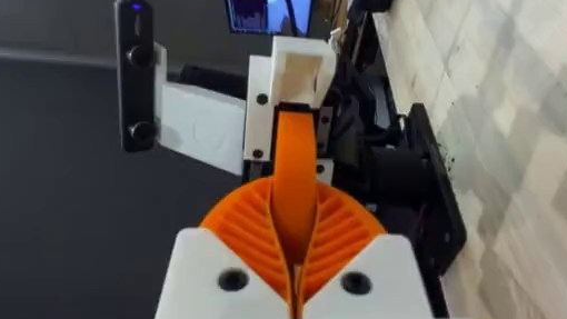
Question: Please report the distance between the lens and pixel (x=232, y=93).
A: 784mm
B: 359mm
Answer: B

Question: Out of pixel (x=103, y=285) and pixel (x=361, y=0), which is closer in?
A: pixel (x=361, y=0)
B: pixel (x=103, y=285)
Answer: A

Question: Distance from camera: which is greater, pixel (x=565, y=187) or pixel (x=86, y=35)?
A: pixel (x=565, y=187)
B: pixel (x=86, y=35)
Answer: B

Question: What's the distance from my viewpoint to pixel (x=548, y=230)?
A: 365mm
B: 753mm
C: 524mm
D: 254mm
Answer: D

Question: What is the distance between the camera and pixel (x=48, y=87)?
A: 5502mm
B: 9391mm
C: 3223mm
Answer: C

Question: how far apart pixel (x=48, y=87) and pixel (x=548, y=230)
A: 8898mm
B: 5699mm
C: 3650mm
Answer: C

